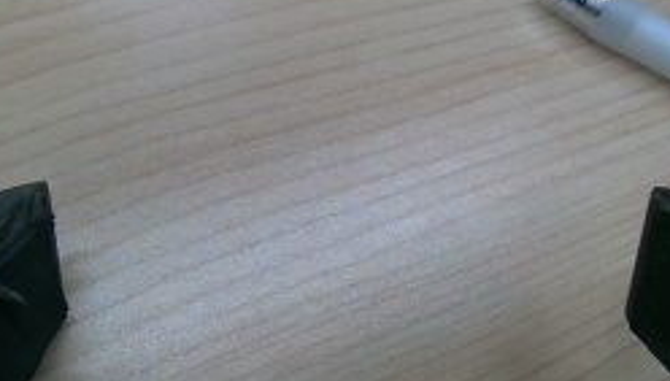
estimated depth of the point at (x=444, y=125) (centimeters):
12.7
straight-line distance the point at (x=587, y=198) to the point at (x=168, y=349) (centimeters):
8.9
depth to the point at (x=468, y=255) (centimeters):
11.4
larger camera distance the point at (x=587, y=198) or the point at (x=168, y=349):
point at (x=587, y=198)
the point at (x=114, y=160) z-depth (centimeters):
10.8
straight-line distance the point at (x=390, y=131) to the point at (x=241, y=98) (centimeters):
3.1
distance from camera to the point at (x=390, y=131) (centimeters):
12.4
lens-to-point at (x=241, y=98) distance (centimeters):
12.0
